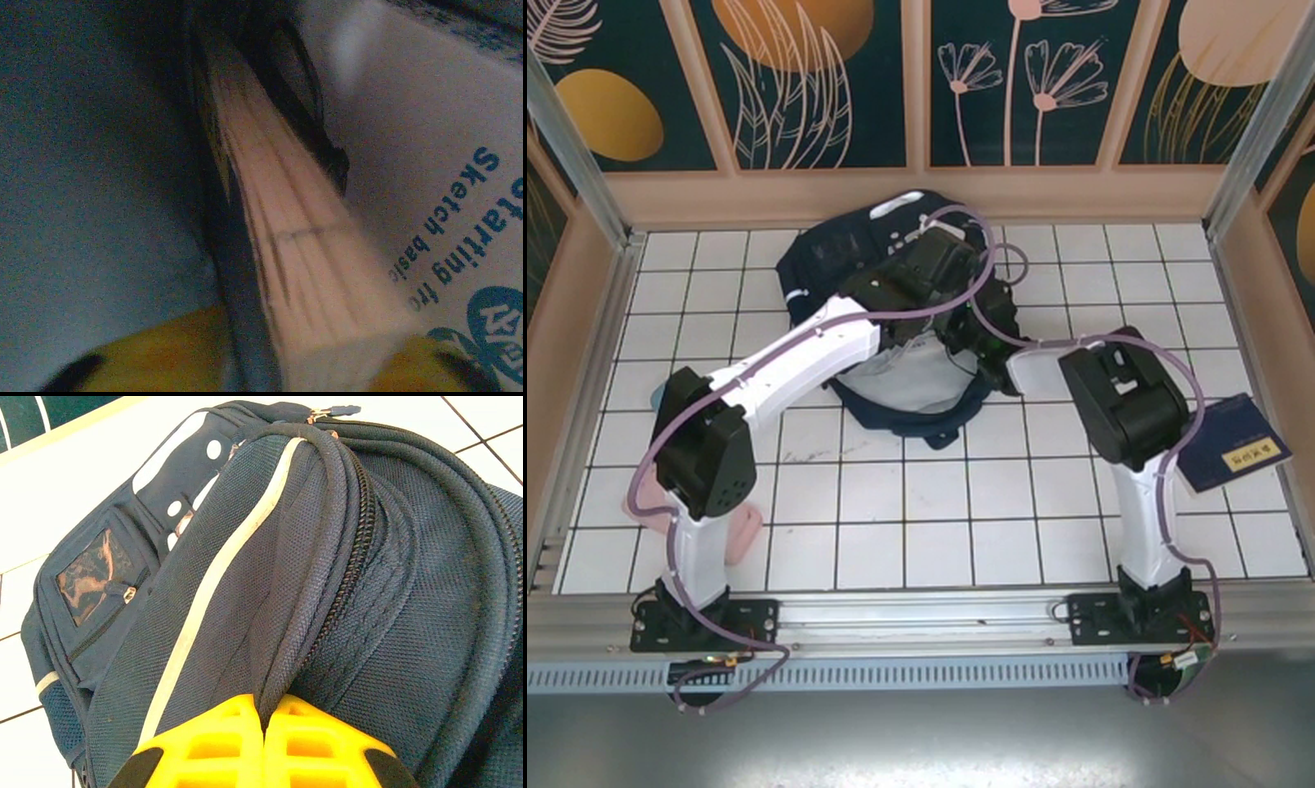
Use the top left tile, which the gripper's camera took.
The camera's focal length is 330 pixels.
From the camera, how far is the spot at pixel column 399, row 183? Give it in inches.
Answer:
I'd say 3.4 inches.
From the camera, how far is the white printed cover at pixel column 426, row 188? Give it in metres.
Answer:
About 0.077 metres.
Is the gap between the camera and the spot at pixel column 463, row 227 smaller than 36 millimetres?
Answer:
No
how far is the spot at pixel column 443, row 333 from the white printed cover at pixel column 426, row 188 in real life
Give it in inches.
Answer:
It's about 1.4 inches.
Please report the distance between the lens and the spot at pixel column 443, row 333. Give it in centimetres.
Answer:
Roughly 7.8 centimetres.
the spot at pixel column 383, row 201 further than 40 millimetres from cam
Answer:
Yes
